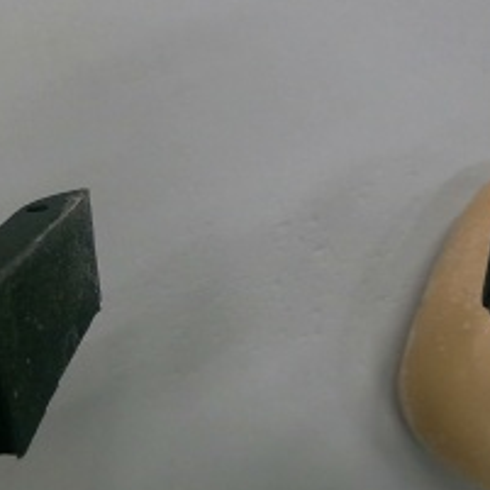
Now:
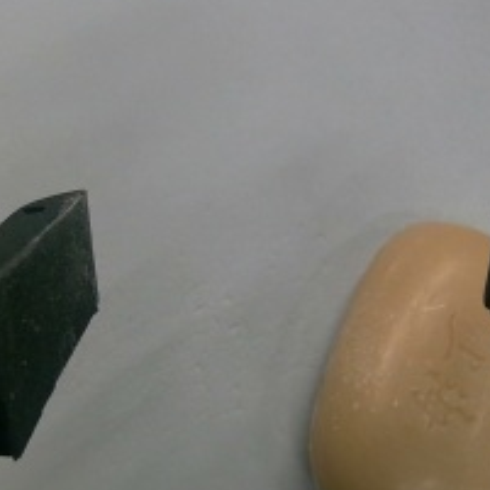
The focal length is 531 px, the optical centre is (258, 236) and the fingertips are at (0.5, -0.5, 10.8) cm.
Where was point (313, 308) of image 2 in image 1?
[403, 242]
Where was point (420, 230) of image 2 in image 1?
out of view
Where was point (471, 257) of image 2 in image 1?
out of view
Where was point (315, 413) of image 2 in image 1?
[411, 338]
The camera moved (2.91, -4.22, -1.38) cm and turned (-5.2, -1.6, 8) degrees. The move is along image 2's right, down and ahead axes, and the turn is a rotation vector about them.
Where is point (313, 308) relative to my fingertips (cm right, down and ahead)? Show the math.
Match in image 1: (403, 242)
Lens distortion: small
Corrected for the turn = (403, 242) rotated by (5.2, 1.6, -8) degrees = (416, 172)
Shift in y = 172 - 308 = -136 px
Pixels from centre = 172 - 236 = -64 px
Depth = (focal length * move down - pixels from centre * move ahead) / shift = (531 * (-4.22) - (-64) * (-1.38)) / (-136) = (-2240.82 - 88.32) / (-136) = -2329.14 / (-136) = 17.1 cm
Right of the camera = (x - centre x) * depth / focal length = (313 - 258) * 17.1 / 531 = 1.8 cm
Down from the camera = (y - centre y) * depth / focal length = (308 - 236) * 17.1 / 531 = 2.3 cm
Offset = (right, down, depth) - fingertips = (1.8, 2.3, 17.1) - (0.5, -0.5, 10.8) = (1.3, 2.8, 6.3) cm
Between the fingers? no
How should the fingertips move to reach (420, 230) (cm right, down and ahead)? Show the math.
Match in image 1: out of view, so can't triangulate
Estimated depth: about 16.4 cm
Right of the camera = (x - centre x) * depth / focal length = (420 - 258) * 16.4 / 531 = 5.0 cm
Down from the camera = (y - centre y) * depth / focal length = (230 - 236) * 16.4 / 531 = -0.2 cm
Offset = (right, down, depth) - fingertips = (5.0, -0.2, 16.4) - (0.5, -0.5, 10.8) = (4.5, 0.3, 5.6) cm
Between the fingers? no
